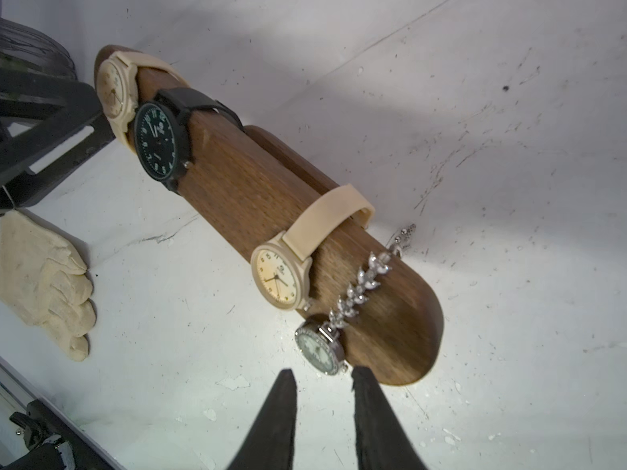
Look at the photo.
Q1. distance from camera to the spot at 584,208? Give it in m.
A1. I'd estimate 0.144 meters.

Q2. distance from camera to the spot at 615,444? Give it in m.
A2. I'd estimate 0.146 meters.

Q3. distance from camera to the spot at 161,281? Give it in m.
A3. I'd estimate 0.289 meters.

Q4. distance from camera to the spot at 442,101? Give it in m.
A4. I'd estimate 0.170 meters.

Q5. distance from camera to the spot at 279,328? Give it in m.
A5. I'd estimate 0.232 meters.

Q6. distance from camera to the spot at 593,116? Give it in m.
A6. I'd estimate 0.140 meters.

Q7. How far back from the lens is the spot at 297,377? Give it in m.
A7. Around 0.227 meters.

